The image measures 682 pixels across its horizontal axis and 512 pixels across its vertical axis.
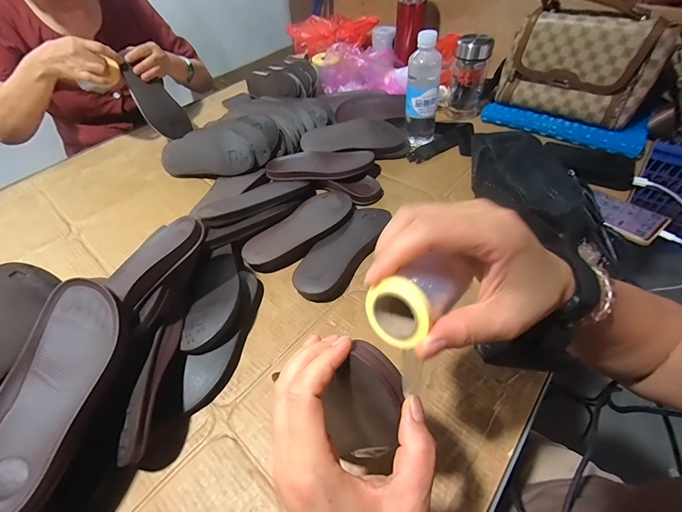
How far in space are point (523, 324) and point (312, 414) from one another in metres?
0.13

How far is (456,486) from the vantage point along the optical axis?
1.008 ft

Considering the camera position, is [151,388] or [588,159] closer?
[151,388]

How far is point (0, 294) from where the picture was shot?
1.100 feet

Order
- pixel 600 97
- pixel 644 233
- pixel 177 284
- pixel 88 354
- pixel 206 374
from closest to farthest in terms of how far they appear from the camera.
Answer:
pixel 88 354 < pixel 206 374 < pixel 177 284 < pixel 644 233 < pixel 600 97

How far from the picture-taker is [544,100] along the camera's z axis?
2.239ft

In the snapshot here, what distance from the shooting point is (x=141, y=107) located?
0.71m

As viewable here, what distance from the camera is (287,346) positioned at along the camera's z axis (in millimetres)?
407

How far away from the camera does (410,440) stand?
17.6cm

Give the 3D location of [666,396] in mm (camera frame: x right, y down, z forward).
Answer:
(290, 125, 285)

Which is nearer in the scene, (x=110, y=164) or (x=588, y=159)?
(x=588, y=159)

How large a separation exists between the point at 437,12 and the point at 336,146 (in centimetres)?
51.1

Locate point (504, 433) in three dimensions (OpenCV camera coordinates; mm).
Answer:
(172, 185, 334)

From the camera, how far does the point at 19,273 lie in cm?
36.7

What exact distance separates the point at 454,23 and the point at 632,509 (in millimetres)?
1021

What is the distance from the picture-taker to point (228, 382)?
15.12 inches

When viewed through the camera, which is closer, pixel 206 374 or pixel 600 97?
pixel 206 374

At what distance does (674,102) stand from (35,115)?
1.30m

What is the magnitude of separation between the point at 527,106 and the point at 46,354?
3.001ft

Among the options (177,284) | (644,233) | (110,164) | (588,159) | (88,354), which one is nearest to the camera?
(88,354)

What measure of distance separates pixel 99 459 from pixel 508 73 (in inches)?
37.01

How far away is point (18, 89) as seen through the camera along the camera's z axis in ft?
2.11

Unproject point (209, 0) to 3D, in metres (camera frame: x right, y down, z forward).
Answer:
(-0.788, -1.528, 1.908)
